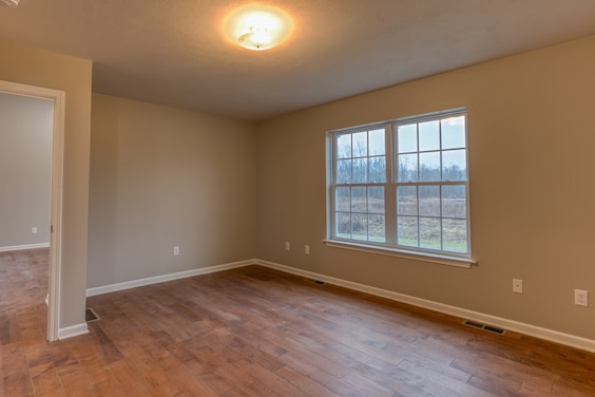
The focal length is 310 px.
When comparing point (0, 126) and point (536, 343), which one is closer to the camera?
point (536, 343)

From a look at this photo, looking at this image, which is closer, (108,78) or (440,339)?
(440,339)

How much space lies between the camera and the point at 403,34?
245cm

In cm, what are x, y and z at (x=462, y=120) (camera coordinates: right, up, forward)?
(168, 79, 326)

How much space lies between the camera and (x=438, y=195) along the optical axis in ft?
11.3

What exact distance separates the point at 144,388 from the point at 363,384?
4.60 feet

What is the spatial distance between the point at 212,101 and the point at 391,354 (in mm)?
3587

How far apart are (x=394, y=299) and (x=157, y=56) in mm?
3494

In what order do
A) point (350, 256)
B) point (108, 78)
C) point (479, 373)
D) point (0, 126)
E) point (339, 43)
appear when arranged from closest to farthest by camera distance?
point (479, 373) → point (339, 43) → point (108, 78) → point (350, 256) → point (0, 126)

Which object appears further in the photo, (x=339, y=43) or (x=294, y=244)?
(x=294, y=244)

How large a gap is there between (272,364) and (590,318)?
249 centimetres

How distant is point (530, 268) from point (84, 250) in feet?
12.9

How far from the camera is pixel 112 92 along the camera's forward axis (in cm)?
374

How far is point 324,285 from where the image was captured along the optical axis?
424cm

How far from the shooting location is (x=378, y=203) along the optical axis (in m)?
3.95

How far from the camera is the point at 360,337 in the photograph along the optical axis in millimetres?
2723

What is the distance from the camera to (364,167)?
411 cm

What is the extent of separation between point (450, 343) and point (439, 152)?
1.89 m

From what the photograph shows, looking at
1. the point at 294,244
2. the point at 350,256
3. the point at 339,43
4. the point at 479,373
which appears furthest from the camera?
the point at 294,244

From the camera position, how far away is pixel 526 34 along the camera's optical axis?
2474 mm

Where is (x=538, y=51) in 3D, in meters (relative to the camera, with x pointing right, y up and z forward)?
(2.04, 1.25, 2.73)

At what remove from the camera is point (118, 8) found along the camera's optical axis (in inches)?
81.2

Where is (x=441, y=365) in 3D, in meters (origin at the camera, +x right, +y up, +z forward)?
(1.03, -1.19, 2.28)
